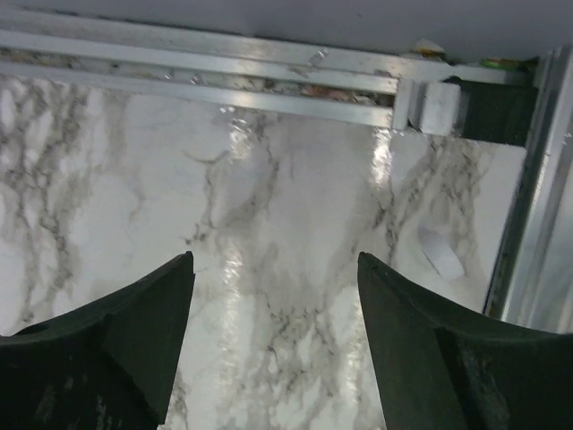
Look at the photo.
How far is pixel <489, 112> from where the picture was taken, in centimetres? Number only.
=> 22.5
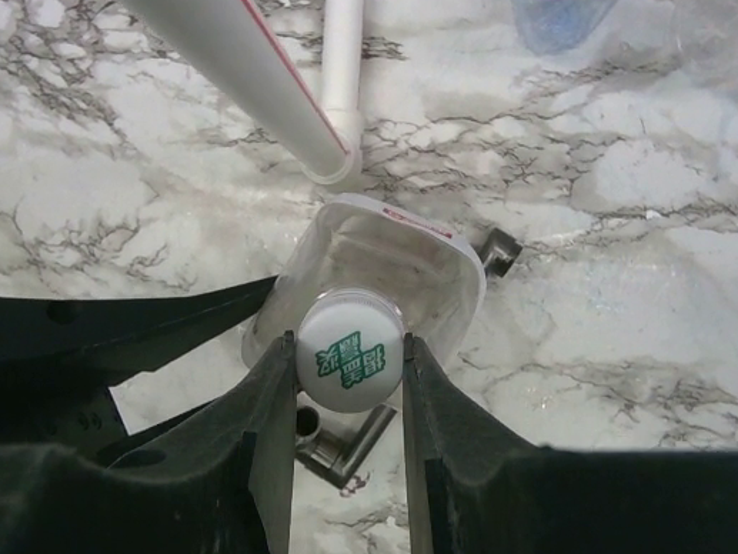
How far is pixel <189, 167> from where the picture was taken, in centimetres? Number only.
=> 38.9
